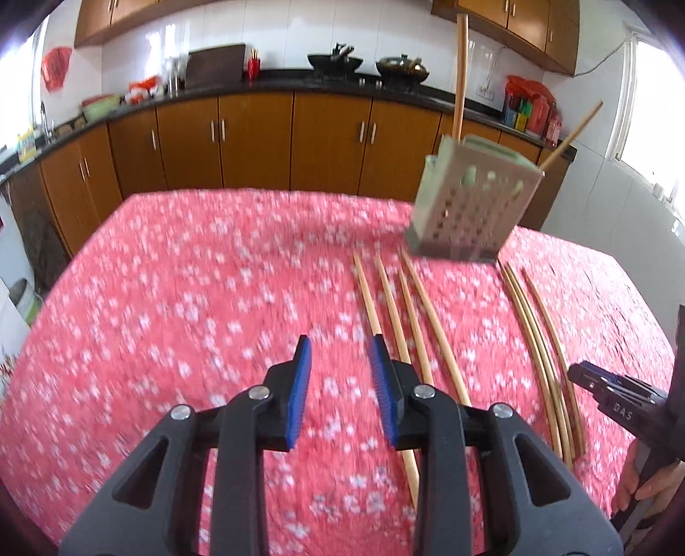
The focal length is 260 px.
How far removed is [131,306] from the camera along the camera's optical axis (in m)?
0.195

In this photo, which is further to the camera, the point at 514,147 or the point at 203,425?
the point at 514,147

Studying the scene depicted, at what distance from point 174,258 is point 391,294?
0.237m

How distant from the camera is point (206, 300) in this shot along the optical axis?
217 mm

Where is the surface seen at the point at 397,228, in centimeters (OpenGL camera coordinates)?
(7.4, 6.7, -34.0)

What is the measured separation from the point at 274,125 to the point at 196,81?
851 mm

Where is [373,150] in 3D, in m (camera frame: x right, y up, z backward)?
(0.167, 0.675, -1.254)

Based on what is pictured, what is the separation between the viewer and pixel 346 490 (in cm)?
12.3

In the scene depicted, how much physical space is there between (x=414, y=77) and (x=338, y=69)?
0.435 meters

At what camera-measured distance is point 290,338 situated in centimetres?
20.3

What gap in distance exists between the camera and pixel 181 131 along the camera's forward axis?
1.031m

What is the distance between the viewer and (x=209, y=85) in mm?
1199

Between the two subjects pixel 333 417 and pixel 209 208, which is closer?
pixel 333 417

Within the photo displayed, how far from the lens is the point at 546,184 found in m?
1.375

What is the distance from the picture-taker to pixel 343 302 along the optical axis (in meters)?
0.238

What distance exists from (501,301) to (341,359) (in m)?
0.200

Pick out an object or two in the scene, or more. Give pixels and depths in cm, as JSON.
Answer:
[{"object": "red floral cloth", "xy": [171, 299], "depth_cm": 21.0}, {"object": "perforated green-grey utensil holder", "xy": [471, 205], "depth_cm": 25.2}]

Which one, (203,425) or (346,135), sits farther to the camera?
(346,135)
